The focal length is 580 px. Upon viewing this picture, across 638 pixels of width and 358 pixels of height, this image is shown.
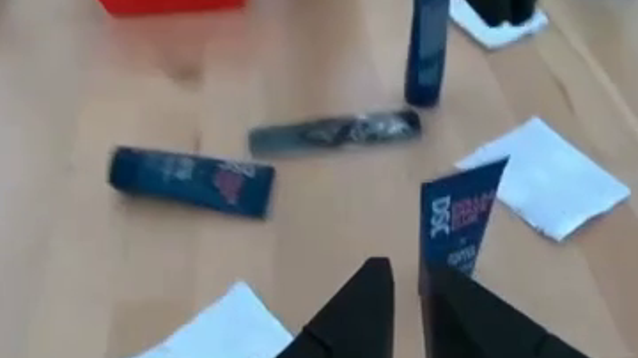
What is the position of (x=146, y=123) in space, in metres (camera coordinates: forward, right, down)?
(0.443, -0.129, -0.042)

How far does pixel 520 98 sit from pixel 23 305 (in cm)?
37.1

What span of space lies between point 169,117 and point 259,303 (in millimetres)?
181

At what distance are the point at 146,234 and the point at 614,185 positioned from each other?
0.311 metres

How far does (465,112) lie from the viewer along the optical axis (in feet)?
1.437

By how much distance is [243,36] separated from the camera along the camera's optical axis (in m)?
0.517

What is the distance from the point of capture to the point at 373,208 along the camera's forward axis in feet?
1.237

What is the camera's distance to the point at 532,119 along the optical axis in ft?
1.401

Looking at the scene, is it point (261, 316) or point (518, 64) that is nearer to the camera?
point (261, 316)

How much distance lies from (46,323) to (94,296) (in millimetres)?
28

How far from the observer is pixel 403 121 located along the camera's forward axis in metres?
0.429

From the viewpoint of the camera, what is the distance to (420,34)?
391 mm

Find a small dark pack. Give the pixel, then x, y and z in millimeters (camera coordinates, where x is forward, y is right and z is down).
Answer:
(459, 233), at (283, 71, 27)

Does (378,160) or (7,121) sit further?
(7,121)

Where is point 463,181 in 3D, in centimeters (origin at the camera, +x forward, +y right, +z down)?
(26.3, 6.7, 0.1)

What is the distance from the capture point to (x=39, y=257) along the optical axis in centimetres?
36.2

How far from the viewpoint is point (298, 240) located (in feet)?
1.190

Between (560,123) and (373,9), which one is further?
(373,9)
